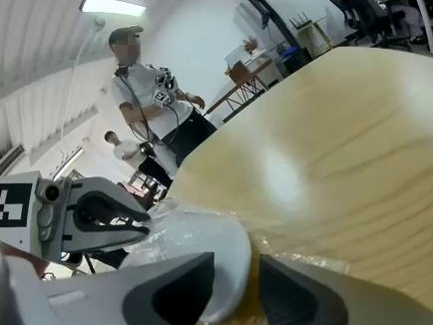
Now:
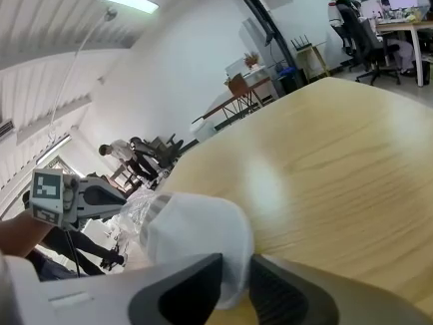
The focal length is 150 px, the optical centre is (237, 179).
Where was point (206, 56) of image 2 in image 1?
[203, 49]
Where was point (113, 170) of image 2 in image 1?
[129, 176]
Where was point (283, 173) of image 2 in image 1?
[299, 181]
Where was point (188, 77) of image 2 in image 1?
[188, 73]
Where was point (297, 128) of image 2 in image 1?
[311, 111]
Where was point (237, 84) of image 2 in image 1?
[239, 72]
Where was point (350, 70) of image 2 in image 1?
[356, 43]
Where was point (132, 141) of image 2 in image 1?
[142, 146]
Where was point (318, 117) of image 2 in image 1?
[337, 94]
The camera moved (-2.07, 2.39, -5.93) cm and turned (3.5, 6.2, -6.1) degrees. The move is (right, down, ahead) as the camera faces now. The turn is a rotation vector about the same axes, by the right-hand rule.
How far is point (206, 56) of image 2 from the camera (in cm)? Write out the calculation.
Match in image 1: (203, 49)
Lens distortion: too large to triangulate
Depth by eye ≈ 240.8 cm
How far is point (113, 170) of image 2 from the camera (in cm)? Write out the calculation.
Match in image 1: (129, 176)
Lens distortion: too large to triangulate
Depth by eye ≈ 405.2 cm
